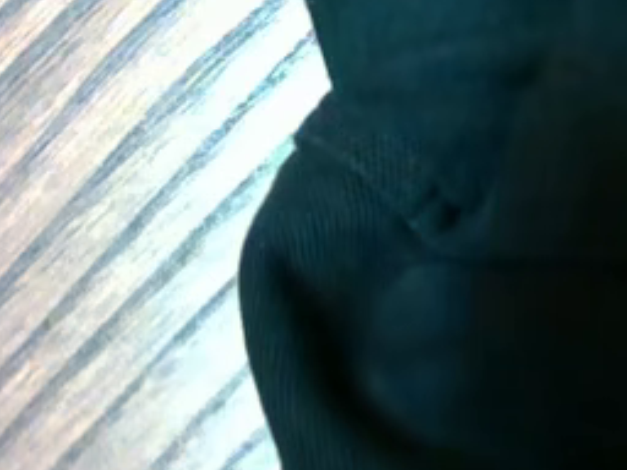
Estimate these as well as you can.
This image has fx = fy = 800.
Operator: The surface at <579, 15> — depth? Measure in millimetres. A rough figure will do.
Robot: 106 mm
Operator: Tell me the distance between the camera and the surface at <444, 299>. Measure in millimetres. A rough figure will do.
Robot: 107 mm
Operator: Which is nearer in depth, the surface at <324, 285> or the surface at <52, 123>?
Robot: the surface at <324, 285>
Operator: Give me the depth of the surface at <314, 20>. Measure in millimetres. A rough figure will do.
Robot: 132 mm
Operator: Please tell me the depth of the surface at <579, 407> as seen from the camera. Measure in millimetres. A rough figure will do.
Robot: 99 mm
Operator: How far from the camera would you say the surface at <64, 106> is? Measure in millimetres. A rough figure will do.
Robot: 147 mm
